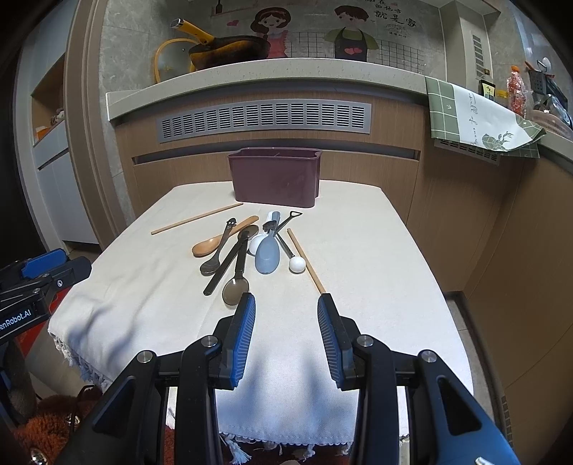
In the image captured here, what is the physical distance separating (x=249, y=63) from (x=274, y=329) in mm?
541

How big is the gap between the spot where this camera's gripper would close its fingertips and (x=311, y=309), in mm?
118

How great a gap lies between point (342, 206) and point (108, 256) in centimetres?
48.6

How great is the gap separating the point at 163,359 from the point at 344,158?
22.05 inches

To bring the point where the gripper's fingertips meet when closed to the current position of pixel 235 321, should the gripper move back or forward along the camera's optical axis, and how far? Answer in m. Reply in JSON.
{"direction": "back", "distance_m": 0.038}

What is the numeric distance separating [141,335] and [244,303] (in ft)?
0.61

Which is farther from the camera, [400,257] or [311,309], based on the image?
[400,257]

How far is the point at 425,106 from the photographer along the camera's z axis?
1.320 ft

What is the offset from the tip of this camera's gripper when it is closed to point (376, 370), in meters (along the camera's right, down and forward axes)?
(0.029, 0.006, -0.070)

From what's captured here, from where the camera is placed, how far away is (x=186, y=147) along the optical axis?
0.55 m

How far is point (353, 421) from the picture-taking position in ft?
0.43

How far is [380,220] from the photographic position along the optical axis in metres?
0.40

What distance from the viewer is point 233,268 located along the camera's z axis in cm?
29.7

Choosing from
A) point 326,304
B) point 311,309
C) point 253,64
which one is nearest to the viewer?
point 326,304

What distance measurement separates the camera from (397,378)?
62mm

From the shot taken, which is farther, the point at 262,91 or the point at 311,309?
the point at 262,91

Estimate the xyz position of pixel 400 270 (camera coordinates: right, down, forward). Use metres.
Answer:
(0.163, 0.040, 0.282)

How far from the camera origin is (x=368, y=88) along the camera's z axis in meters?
0.41

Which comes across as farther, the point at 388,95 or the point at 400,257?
the point at 388,95

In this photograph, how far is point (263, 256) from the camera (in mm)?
295

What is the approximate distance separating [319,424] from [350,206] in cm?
40.2

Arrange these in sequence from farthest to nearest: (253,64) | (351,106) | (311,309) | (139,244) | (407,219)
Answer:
(407,219) > (351,106) > (253,64) > (139,244) > (311,309)

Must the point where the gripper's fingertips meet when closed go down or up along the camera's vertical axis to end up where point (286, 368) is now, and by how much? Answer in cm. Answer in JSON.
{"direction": "down", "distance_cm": 7.9}

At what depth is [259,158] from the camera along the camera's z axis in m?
0.41

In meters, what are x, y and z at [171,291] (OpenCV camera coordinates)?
(-0.150, 0.065, 0.258)

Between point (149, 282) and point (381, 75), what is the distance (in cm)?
61.7

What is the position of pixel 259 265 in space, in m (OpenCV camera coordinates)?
(-0.035, 0.031, 0.291)
